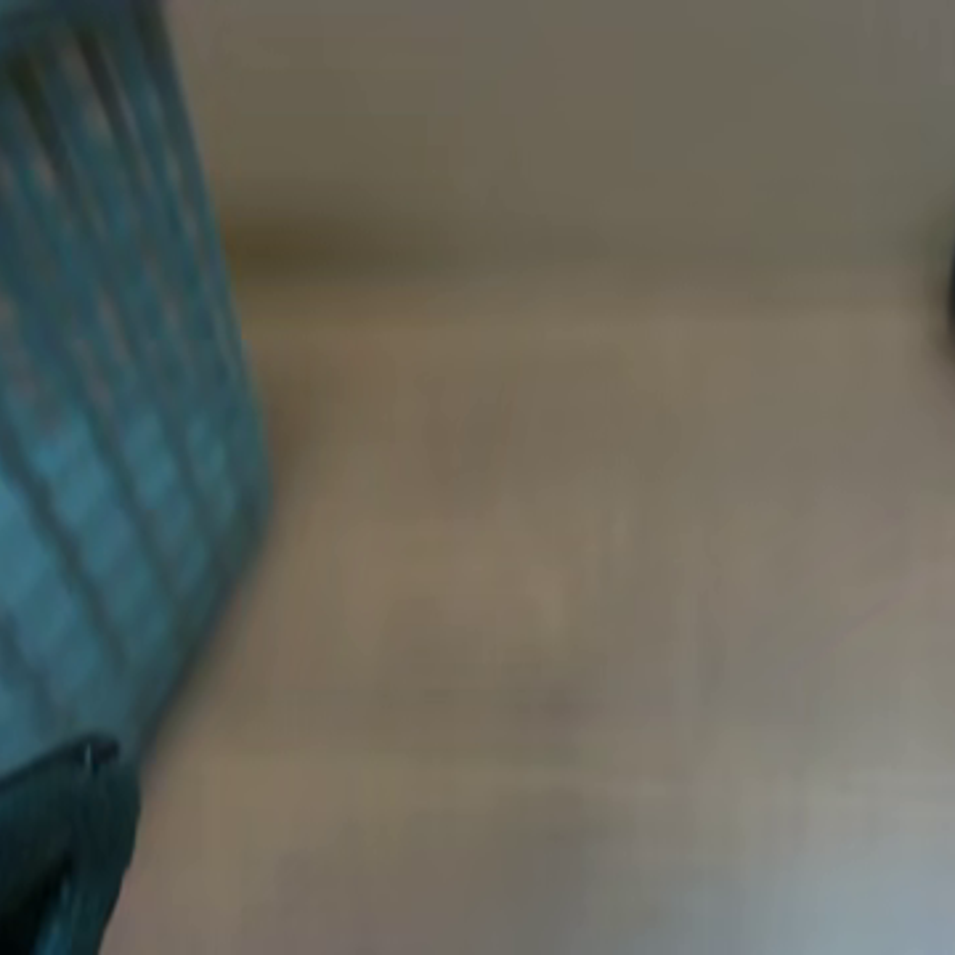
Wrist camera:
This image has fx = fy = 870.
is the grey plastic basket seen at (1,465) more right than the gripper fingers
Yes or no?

no

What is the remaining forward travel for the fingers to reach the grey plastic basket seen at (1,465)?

approx. 14.7 cm

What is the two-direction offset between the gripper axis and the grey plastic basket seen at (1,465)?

16.5 cm left and 3.0 cm down

